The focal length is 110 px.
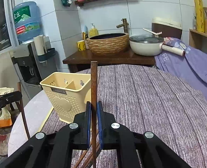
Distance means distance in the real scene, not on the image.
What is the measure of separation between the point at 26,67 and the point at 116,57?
881 mm

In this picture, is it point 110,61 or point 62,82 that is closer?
point 62,82

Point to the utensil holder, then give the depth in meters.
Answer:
[64, 93], 0.240 meters

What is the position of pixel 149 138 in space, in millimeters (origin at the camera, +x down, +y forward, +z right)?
(40, 67, 34)

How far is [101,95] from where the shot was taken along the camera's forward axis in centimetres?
44.4

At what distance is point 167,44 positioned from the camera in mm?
650

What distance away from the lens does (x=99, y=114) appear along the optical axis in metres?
0.101

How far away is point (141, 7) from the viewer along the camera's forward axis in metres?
0.870

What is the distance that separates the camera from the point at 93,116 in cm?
12.3

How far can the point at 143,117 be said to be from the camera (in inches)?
12.52

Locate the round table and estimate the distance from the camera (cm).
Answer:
[147,96], 39.8 cm

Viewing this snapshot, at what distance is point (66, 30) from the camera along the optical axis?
3.153ft

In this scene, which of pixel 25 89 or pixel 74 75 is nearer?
pixel 74 75

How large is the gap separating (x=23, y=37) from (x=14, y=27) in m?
0.308

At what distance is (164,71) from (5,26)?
1498mm

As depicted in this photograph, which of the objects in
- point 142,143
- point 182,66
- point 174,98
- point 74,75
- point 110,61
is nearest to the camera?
point 142,143

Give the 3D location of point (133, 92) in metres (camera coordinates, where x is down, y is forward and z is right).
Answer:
(0.034, 0.434, 0.121)

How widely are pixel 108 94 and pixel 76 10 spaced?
1.144m

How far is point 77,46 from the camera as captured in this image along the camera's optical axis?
116.4 cm
